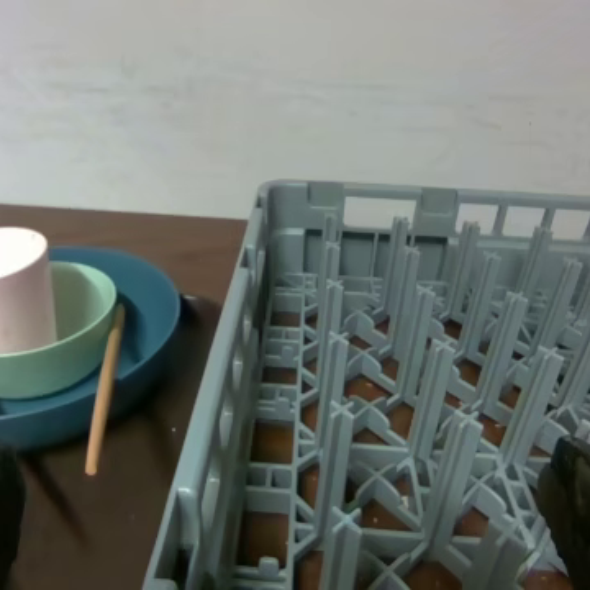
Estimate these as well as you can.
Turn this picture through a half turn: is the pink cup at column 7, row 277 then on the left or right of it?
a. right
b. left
a. right
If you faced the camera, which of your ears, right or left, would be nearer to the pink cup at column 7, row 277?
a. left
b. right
b. right
